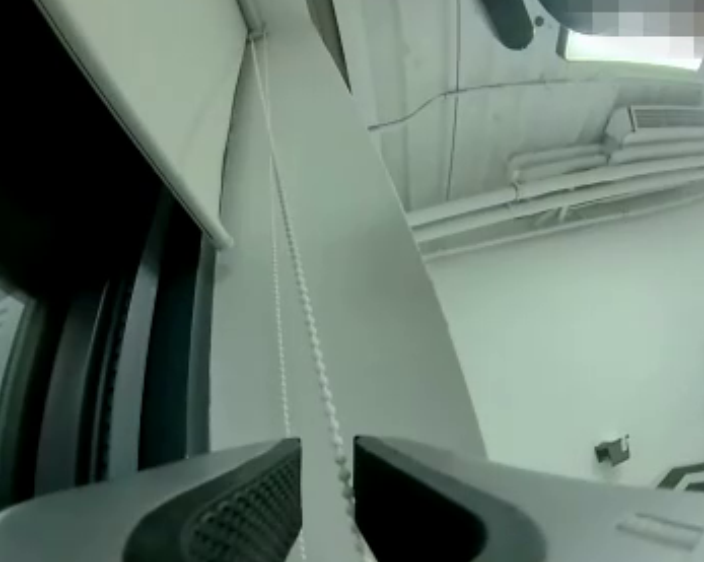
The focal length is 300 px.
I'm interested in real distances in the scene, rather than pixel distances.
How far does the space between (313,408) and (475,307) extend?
1.956m

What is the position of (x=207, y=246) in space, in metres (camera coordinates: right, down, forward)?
(-0.168, -0.042, 0.334)

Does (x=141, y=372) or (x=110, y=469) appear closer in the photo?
(x=110, y=469)

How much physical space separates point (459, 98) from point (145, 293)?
1.850 metres

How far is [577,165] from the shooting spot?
188.1 cm

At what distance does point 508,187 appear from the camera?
67.62 inches

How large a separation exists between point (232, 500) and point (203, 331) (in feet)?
0.813

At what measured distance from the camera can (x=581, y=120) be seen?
1.736 metres

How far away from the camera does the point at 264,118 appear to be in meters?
0.517

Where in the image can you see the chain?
(311, 321)

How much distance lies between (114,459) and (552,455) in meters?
2.097

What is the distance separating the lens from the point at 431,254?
217.4 centimetres

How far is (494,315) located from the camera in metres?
1.952

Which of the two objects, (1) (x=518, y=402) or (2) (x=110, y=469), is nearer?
(2) (x=110, y=469)

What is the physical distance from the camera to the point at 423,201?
2.225 metres

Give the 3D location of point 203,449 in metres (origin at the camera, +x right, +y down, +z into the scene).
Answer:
(-0.126, 0.145, 0.223)

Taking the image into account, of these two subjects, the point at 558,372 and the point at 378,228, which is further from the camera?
the point at 558,372

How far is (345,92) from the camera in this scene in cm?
51.2
